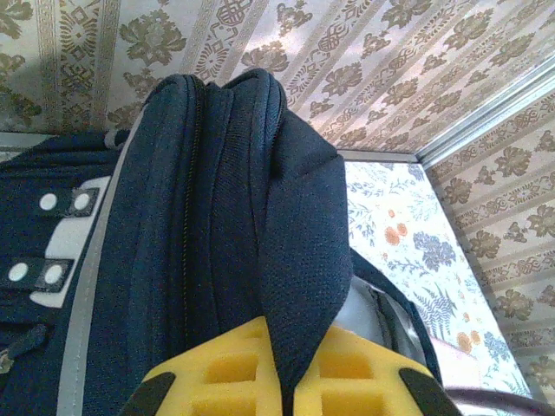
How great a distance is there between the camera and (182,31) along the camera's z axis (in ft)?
1.199

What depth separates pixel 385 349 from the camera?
0.071 m

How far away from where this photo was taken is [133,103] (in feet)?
1.446

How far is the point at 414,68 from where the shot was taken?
1.788ft

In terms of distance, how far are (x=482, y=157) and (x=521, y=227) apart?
17.7 cm

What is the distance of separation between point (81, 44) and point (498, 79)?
703 millimetres

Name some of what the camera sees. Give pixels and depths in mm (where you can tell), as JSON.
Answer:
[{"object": "dark mesh strap", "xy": [303, 261]}, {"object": "student bag", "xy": [208, 217], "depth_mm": 119}]

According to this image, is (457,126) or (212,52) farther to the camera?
(457,126)

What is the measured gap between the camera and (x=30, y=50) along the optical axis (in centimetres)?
33.6

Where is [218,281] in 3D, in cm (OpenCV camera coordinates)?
(-2.0, 2.4, 11.1)

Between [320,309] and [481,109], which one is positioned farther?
[481,109]

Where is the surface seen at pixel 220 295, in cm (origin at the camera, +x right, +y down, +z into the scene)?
(-1.9, 2.8, 10.9)

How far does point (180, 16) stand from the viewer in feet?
1.142

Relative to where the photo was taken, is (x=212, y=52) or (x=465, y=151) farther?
(x=465, y=151)

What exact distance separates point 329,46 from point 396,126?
322 mm

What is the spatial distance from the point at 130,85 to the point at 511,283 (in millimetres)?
829

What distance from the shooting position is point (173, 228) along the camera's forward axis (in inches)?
4.74

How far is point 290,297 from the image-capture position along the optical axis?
76 millimetres
